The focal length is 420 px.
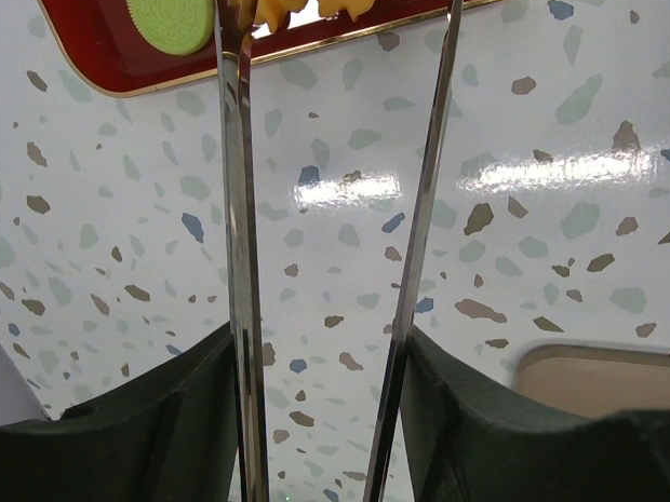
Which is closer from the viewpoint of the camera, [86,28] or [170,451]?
[170,451]

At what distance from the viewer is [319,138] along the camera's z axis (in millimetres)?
227

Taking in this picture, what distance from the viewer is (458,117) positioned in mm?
204

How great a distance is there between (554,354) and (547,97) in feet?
0.473

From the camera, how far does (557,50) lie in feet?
0.592

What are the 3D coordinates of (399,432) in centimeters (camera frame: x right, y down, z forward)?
(4.9, 13.8, 31.8)

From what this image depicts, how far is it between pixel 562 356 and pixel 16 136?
36.8 centimetres

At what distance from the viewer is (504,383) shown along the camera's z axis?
0.270 metres

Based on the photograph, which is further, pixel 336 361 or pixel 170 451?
pixel 336 361

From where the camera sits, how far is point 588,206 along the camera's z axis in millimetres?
207

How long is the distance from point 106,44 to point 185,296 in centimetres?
16.5

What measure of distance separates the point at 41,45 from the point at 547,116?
276 millimetres

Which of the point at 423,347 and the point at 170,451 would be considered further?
the point at 423,347

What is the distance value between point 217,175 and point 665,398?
299mm

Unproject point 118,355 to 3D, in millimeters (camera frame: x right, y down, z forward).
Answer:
(-185, 89, 361)

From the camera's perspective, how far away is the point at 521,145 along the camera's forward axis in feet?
0.663

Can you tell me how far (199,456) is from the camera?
9.1 cm

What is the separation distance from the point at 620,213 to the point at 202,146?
227 millimetres

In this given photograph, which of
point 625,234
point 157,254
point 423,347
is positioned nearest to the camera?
point 423,347

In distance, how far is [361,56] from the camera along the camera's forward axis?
7.97 inches

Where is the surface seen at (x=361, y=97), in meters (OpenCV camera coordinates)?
(0.013, -0.077, 0.212)

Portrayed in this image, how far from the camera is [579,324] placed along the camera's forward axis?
238mm

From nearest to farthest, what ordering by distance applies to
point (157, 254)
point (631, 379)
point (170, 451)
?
point (170, 451), point (631, 379), point (157, 254)
